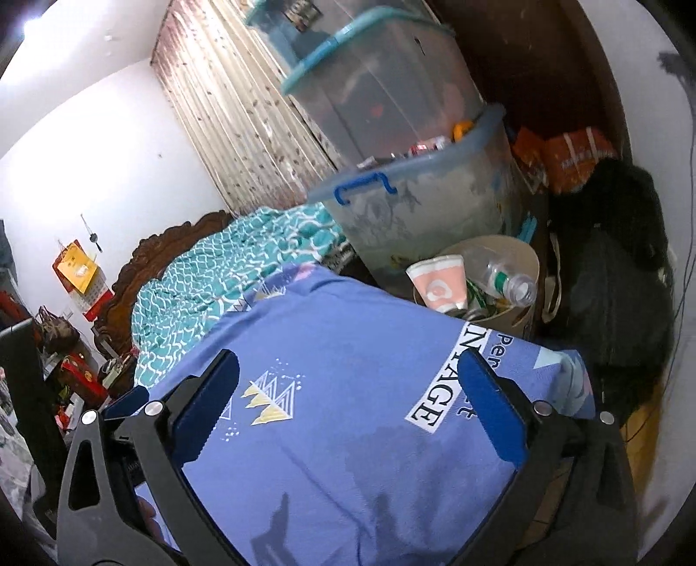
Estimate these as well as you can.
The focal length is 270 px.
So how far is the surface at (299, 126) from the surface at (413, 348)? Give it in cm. 144.4
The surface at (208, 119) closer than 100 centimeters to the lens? No
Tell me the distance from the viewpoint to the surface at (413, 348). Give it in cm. 31.5
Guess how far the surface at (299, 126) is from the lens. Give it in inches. 52.5
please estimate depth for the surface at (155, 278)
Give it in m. 1.928
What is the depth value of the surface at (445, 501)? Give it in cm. 15.1
